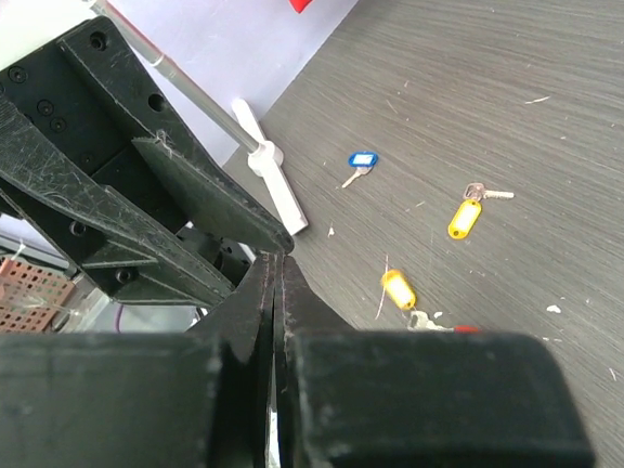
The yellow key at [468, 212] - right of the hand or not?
yes
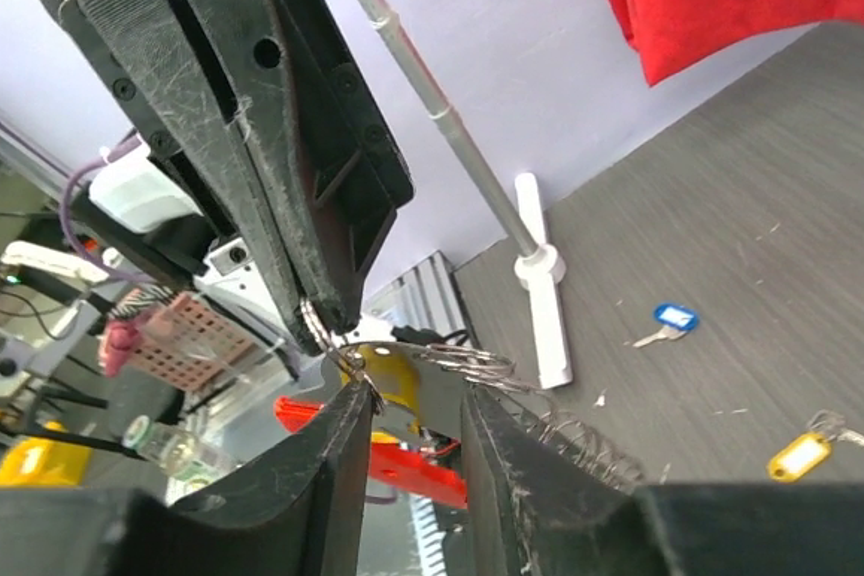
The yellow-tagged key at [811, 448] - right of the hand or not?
yes
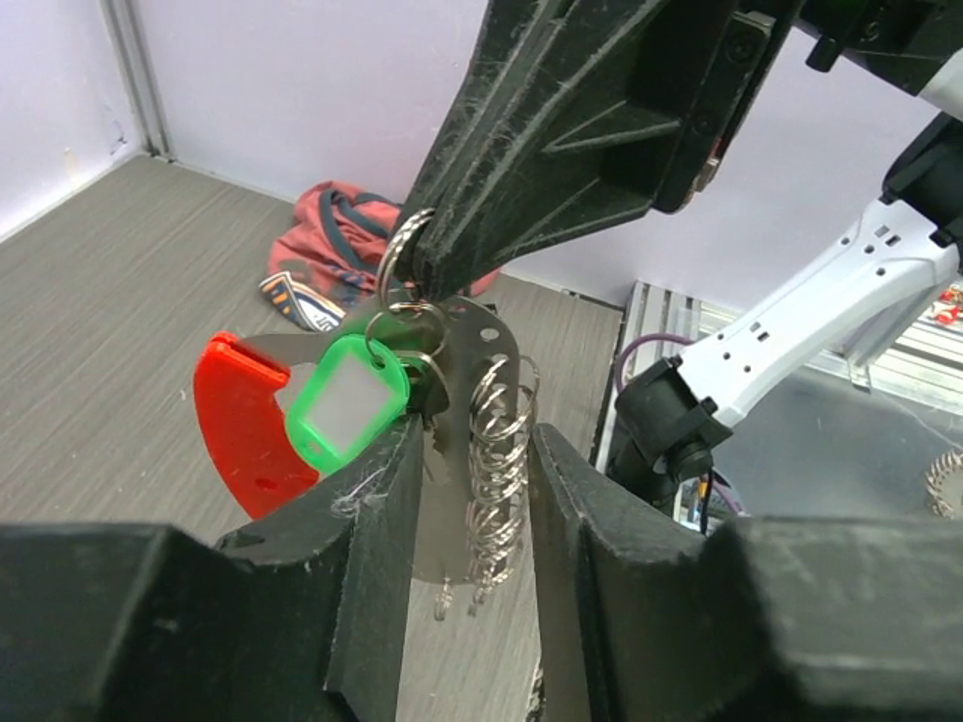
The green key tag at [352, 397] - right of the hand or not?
no
